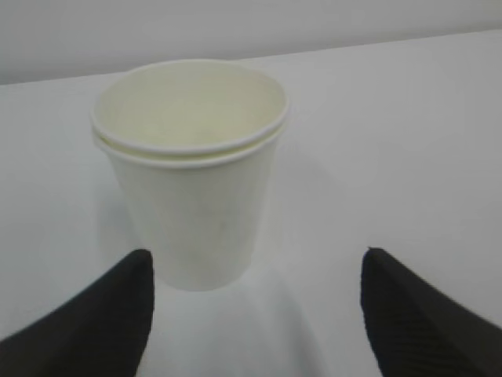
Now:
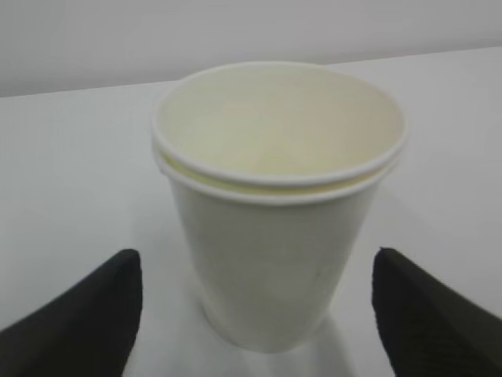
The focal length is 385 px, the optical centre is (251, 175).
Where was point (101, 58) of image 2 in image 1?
[71, 50]
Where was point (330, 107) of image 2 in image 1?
[242, 95]
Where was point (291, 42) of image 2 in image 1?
[250, 32]
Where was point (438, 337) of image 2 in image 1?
on the gripper
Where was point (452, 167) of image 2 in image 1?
[376, 145]
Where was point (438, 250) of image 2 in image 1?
[348, 212]
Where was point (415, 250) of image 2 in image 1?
[330, 212]
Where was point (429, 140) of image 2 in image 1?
[361, 121]
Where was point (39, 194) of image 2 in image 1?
[14, 173]
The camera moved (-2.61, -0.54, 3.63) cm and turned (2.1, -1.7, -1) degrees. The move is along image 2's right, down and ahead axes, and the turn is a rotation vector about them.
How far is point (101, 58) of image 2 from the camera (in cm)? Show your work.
Match in image 1: (71, 50)
Lens distortion: small
Without the rotation = (71, 50) rotated by (-2.1, 1.7, 1) degrees = (89, 64)
Shift in x = 89 − 101 = -12 px
Pixels from centre = 89 − 251 = -162 px
Depth = (focal length × move right − pixels from centre × move ahead) ÷ shift = (385 × (-2.61) − (-162) × 3.63) ÷ (-12) = (-1004.85 − (-588.06)) ÷ (-12) = -416.79 ÷ (-12) = 34.7 cm
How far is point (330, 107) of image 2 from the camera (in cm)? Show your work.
Match in image 1: (242, 95)
Lens distortion: small
Without the rotation = (242, 95) rotated by (-2.1, 1.7, 1) degrees = (255, 110)
Shift in x = 255 − 330 = -75 px
Pixels from centre = 255 − 251 = 4 px
Depth = (focal length × move right − pixels from centre × move ahead) ÷ shift = (385 × (-2.61) − 4 × 3.63) ÷ (-75) = (-1004.85 − 14.52) ÷ (-75) = -1019.37 ÷ (-75) = 13.6 cm
